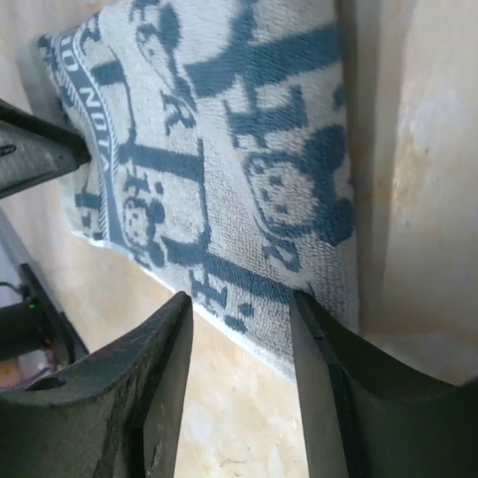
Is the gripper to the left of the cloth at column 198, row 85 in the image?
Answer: Nope
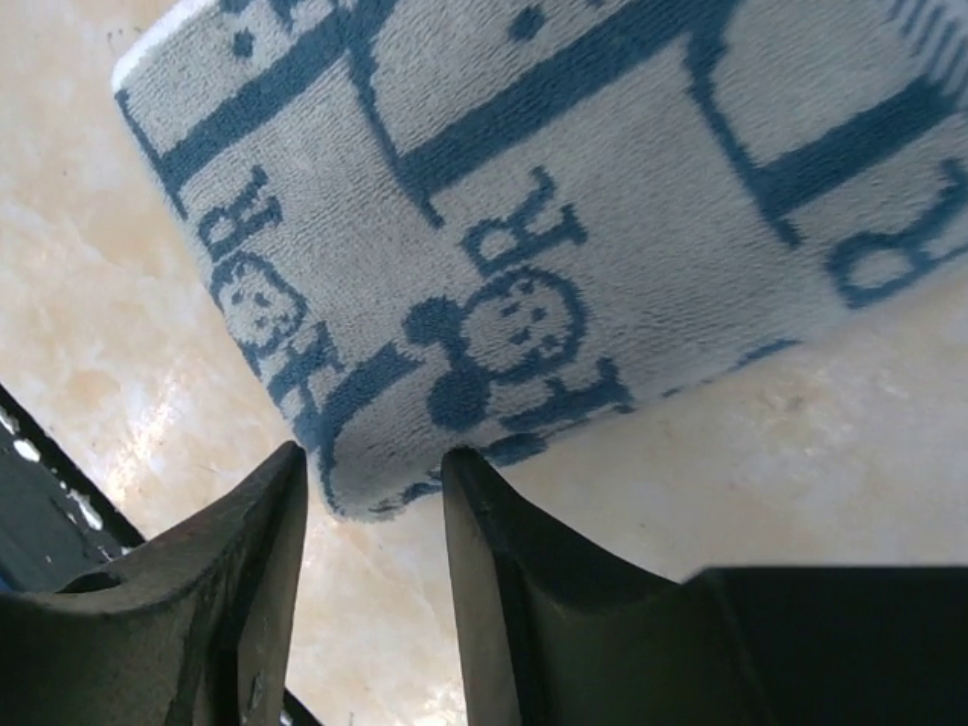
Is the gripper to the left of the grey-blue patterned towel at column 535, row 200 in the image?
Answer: Yep
